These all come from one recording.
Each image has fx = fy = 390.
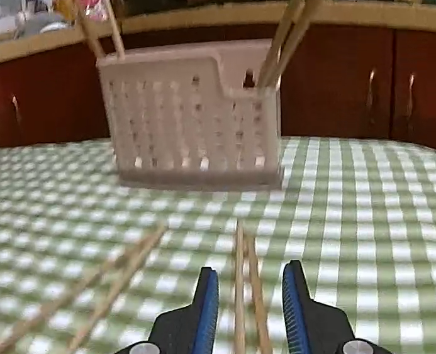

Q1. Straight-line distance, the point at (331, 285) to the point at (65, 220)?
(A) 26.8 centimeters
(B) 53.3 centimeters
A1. (A)

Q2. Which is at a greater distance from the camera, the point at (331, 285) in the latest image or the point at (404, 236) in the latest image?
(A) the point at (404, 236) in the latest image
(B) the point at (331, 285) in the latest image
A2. (A)

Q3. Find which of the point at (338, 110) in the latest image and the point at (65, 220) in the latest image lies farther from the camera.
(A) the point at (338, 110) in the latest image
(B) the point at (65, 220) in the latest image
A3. (A)

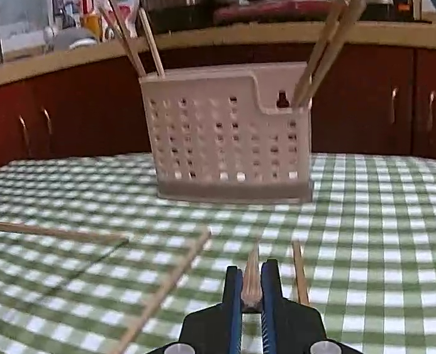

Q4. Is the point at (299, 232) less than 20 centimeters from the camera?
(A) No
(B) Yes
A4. (A)

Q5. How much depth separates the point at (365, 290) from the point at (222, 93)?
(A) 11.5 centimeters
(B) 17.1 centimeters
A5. (A)

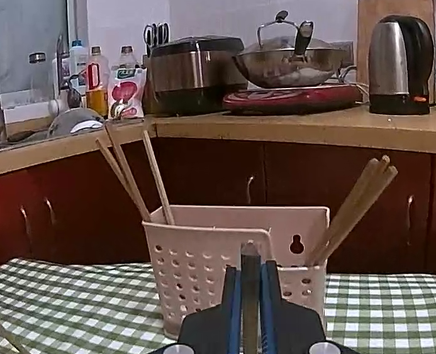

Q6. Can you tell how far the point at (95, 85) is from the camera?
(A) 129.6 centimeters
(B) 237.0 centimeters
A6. (A)

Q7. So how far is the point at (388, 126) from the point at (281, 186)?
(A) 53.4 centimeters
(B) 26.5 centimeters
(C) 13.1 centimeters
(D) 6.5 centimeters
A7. (B)

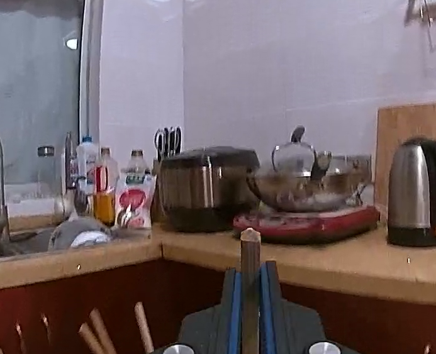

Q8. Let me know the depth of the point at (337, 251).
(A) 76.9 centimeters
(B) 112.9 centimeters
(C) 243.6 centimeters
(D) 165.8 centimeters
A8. (A)

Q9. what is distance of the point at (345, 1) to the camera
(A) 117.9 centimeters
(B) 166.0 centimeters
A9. (A)

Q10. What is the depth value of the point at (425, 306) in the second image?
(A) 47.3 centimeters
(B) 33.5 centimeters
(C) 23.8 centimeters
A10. (C)

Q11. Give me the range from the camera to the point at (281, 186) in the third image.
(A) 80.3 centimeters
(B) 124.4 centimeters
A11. (A)

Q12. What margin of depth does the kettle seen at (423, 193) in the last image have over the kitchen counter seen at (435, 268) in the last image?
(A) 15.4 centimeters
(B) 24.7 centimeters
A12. (A)

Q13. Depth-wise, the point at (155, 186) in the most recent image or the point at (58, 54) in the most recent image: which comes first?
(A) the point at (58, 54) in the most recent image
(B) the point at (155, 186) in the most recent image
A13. (B)

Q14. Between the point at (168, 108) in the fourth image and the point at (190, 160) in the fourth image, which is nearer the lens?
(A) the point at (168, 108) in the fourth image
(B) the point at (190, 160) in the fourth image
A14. (B)

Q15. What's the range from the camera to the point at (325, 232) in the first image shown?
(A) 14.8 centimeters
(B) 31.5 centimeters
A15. (B)

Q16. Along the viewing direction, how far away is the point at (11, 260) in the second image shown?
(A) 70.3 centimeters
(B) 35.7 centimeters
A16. (B)

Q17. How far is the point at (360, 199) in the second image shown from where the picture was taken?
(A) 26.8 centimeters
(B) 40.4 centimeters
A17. (B)

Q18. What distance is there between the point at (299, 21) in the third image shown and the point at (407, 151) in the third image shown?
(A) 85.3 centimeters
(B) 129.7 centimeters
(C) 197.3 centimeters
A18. (A)

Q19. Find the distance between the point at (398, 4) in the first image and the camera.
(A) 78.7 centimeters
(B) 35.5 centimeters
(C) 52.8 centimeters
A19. (C)

